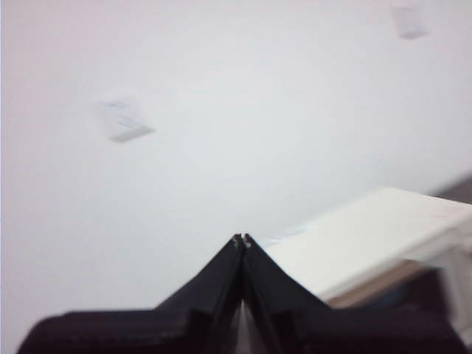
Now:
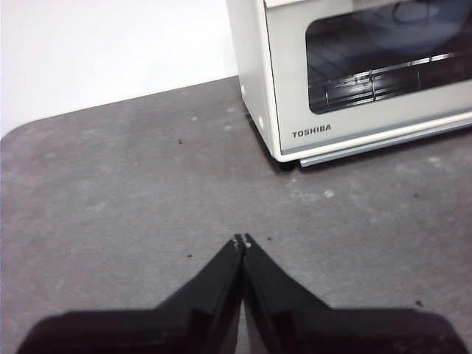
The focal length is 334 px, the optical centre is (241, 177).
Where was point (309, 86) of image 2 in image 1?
out of view
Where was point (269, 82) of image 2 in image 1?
out of view
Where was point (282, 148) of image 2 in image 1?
out of view
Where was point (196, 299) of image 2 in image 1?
on the gripper
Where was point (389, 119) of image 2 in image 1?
out of view
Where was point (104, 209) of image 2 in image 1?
out of view
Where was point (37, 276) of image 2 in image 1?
out of view
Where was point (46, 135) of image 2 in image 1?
out of view
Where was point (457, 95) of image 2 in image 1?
hidden
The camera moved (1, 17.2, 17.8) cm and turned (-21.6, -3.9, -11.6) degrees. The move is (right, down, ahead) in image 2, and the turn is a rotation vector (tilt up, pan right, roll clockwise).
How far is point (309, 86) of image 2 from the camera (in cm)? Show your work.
Match in image 1: out of view, so can't triangulate
Depth ≈ 32.1 cm
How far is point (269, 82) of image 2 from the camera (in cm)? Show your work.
Match in image 1: out of view, so can't triangulate
Depth ≈ 31.3 cm
